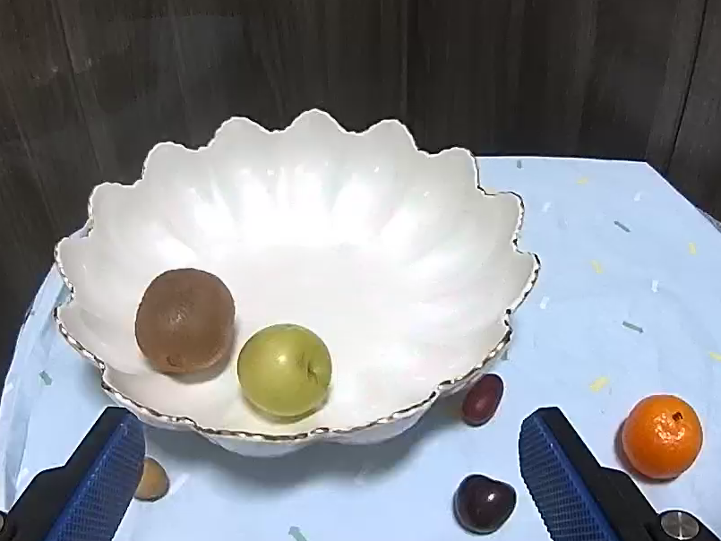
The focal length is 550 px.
With 12 o'clock as straight ahead, which is closer to the direction of the brown kiwi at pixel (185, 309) for a viewer in front of the camera looking back at it: 3 o'clock or 9 o'clock? -> 3 o'clock
To put the brown kiwi dead centre, is aiming the camera a bit more to the right the correct fix? -> No
